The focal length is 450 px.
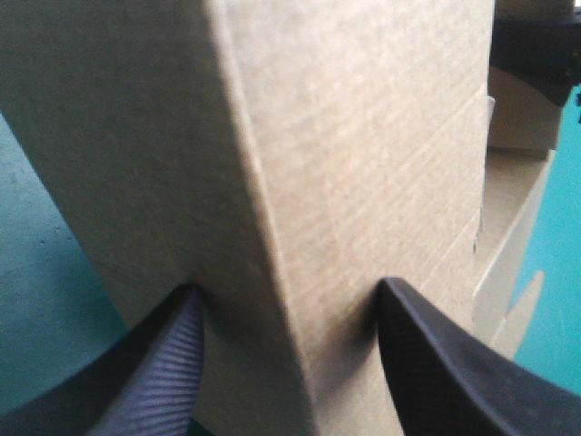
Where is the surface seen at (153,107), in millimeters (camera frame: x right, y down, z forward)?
(-25, -16, 84)

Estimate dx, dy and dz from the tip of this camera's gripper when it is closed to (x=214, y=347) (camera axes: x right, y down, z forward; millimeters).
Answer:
(-23, 13, 12)

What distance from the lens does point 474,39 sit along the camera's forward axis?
0.131 m

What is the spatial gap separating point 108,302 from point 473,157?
27.9 centimetres

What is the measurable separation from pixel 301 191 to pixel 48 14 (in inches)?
2.53

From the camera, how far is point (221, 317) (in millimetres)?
115

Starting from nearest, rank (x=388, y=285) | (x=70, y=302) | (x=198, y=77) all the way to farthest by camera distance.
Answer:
(x=198, y=77) → (x=388, y=285) → (x=70, y=302)

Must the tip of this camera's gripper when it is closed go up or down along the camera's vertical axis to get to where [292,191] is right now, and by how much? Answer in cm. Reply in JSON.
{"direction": "up", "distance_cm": 3.2}

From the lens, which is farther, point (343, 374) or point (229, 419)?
point (229, 419)

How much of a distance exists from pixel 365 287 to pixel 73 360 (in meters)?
0.276

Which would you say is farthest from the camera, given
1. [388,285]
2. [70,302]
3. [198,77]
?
[70,302]

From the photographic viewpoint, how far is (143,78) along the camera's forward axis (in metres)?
0.081

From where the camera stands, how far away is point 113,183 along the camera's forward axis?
117mm

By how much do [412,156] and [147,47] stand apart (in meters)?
0.072

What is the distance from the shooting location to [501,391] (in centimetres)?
6.8

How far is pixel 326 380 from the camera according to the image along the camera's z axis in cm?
11.0

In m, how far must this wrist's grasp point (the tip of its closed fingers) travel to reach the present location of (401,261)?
0.035

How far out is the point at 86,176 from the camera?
0.424ft

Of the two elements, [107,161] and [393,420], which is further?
[393,420]

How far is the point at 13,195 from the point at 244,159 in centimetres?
30.1

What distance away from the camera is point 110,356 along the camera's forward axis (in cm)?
8.2

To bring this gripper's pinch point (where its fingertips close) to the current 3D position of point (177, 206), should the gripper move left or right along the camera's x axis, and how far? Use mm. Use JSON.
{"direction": "left", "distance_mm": 26}

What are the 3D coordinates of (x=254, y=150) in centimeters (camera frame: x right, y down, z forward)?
(-0.5, -0.7, 7.4)

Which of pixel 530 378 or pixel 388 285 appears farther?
pixel 388 285

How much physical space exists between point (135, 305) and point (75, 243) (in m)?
0.187

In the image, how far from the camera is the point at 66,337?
314 millimetres

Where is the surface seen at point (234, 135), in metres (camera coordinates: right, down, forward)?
(-0.008, -0.010, 0.073)
